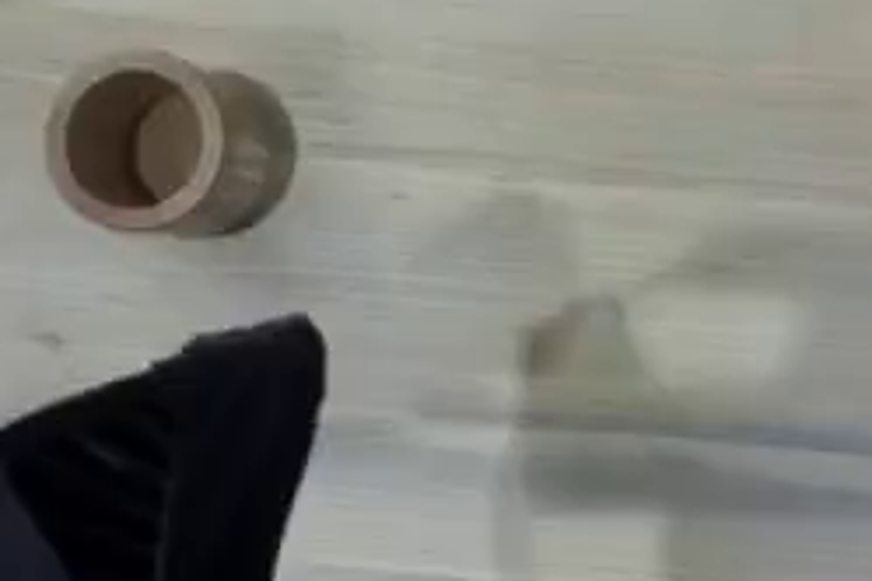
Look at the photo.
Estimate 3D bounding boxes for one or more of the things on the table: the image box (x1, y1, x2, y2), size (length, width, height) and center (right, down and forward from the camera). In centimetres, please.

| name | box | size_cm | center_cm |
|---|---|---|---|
| brown wooden cup | [46, 52, 298, 234] | [6.8, 5.8, 5.9] | [-8.4, -4.7, 44.6] |

